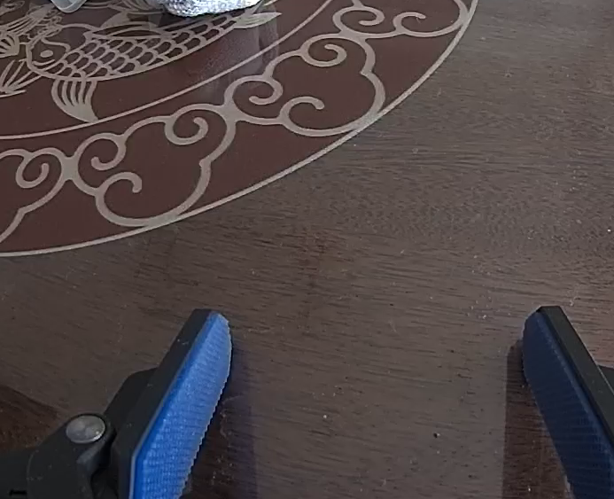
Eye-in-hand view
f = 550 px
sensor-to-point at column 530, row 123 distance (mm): 162
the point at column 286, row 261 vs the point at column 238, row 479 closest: point at column 238, row 479
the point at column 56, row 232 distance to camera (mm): 160
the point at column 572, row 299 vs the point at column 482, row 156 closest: point at column 572, row 299
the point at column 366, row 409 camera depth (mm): 123
